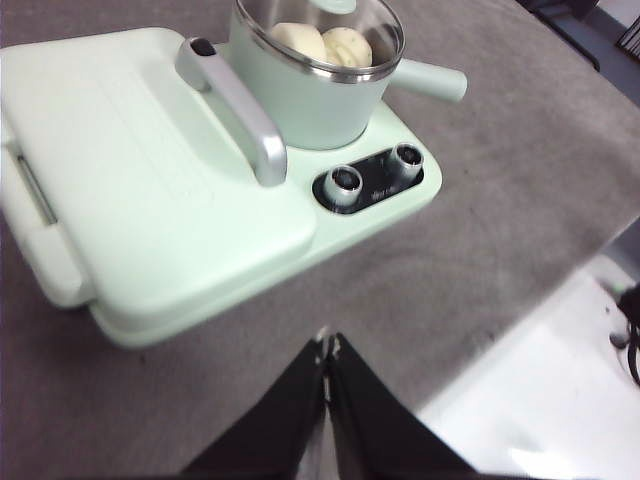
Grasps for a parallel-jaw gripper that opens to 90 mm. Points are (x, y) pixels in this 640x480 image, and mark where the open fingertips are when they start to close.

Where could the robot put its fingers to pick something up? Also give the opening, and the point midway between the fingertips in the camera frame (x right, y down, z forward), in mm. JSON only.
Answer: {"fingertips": [[209, 138], [285, 137]], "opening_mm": 61, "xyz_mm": [-63, -81, 360]}

